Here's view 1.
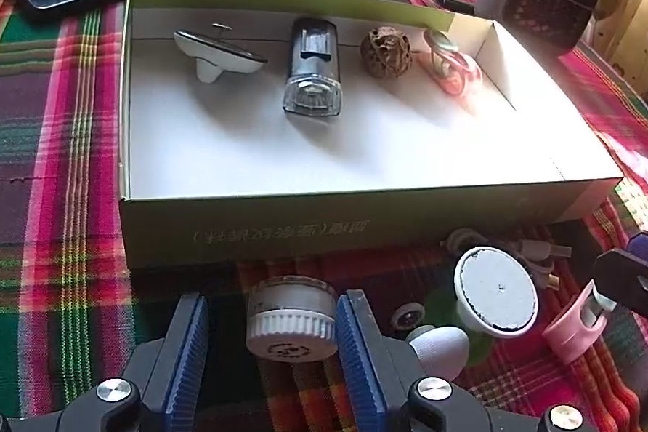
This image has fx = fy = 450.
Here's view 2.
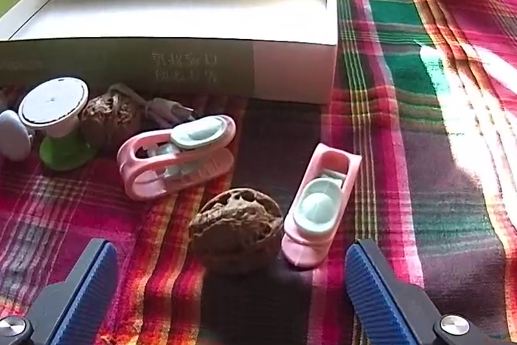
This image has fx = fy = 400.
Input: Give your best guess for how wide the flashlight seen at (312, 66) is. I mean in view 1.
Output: ~0.024 m.
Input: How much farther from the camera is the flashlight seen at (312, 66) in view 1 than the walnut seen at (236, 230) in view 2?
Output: 0.082 m.
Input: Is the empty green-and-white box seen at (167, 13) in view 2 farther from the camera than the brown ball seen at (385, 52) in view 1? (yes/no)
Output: Yes.
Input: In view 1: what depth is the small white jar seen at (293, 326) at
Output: ~0.116 m.
